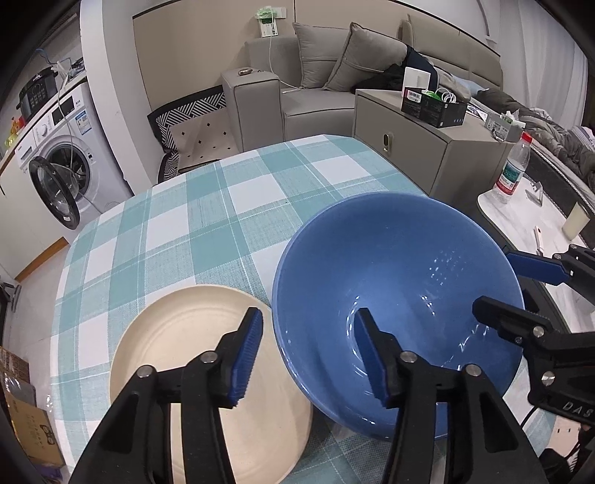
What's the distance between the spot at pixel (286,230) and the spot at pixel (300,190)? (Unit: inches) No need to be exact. 3
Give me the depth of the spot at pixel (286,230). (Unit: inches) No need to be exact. 11
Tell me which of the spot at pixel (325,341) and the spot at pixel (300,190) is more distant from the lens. spot at pixel (300,190)
